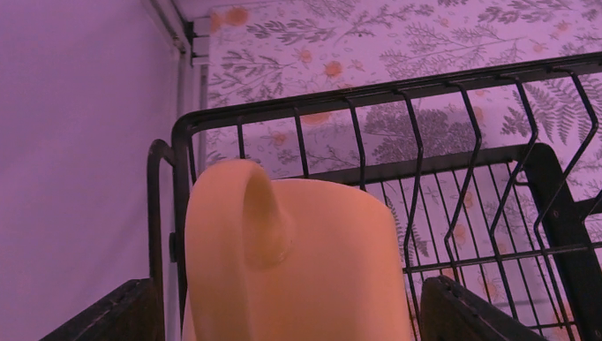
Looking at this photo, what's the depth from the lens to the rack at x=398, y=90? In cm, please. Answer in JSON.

{"result_cm": 17.0}

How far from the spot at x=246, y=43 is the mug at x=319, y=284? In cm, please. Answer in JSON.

{"result_cm": 40.4}

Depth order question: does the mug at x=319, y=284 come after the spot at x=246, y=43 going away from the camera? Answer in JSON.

{"result": false}

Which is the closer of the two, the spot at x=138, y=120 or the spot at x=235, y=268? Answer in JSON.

{"result": "spot at x=235, y=268"}

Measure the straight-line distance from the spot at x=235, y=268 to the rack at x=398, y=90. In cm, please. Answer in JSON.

{"result_cm": 12.0}

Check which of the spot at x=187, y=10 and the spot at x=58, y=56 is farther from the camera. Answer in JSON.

{"result": "spot at x=187, y=10"}

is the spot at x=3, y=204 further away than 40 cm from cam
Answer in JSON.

{"result": false}

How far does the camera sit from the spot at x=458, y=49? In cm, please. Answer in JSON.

{"result_cm": 44.7}

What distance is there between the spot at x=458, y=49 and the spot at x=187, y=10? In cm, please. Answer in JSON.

{"result_cm": 33.6}

